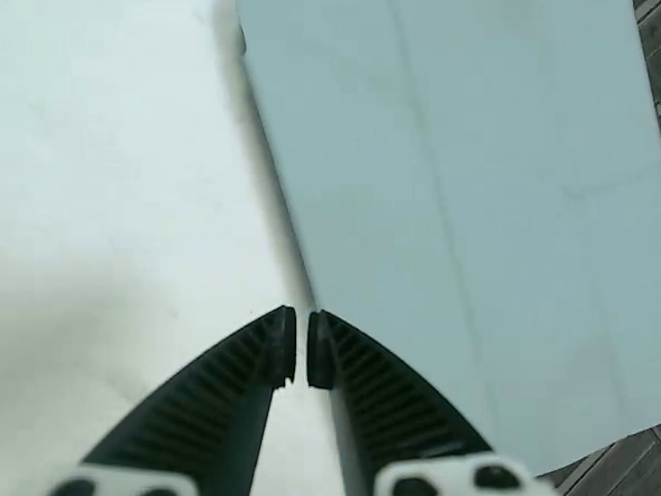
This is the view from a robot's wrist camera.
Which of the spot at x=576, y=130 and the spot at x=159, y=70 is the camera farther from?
My answer is the spot at x=576, y=130.
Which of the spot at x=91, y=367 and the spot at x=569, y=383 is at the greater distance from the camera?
Looks like the spot at x=569, y=383.
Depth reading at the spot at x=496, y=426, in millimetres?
Its depth is about 241mm.
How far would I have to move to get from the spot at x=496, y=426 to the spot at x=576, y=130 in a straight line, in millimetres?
The distance is about 144mm.
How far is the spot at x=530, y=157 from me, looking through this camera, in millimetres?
Estimated at 239mm.
